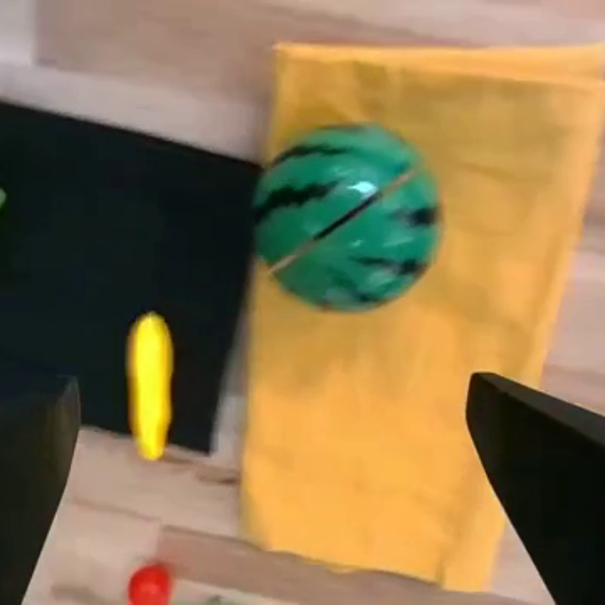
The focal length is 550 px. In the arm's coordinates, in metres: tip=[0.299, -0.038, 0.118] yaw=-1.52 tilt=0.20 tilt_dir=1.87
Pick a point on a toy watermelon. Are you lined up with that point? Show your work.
Toy watermelon: at (347, 192)
Spot straight below the gripper: (305, 280)
Gap right in the picture ≈ 0.009 m
Gap up in the picture ≈ 0.028 m
Picture right, in the arm's axes = (cos(yaw), sin(yaw)) = (cos(-1.52), sin(-1.52)) = (0.051, -0.999)
Picture up, in the arm's axes = (-sin(yaw), cos(yaw)) = (0.999, 0.051)
Move = gap right × picture right + gap up × picture up = 0.009 × (0.051, -0.999) + 0.028 × (0.999, 0.051) = (0.028, -0.008) m
Goal = tip + move = (0.299, -0.038) + (0.028, -0.008) = (0.327, -0.046) m
Length of the move = √(0.028² + (-0.008)²) = 0.029 m
Lined up (within 0.02 m)? 0.029 ≥ 0.02, so no
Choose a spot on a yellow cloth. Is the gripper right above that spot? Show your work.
Yellow cloth: at (370, 496)
Spot straight below the gripper: (305, 280)
Gap right in the picture ≈ 0.034 m
Gap up in the picture ≈ -0.128 m
Picture right, in the arm's axes = (cos(yaw), sin(yaw)) = (cos(-1.52), sin(-1.52)) = (0.051, -0.999)
Picture up, in the arm's axes = (-sin(yaw), cos(yaw)) = (0.999, 0.051)
Move = gap right × picture right + gap up × picture up = 0.034 × (0.051, -0.999) + (-0.128) × (0.999, 0.051) = (-0.126, -0.040) m
Goal = tip + move = (0.299, -0.038) + (-0.126, -0.040) = (0.173, -0.078) m
Length of the move = √((-0.126)² + (-0.040)²) = 0.132 m
Lined up (within 0.02 m)? 0.132 ≥ 0.02, so no
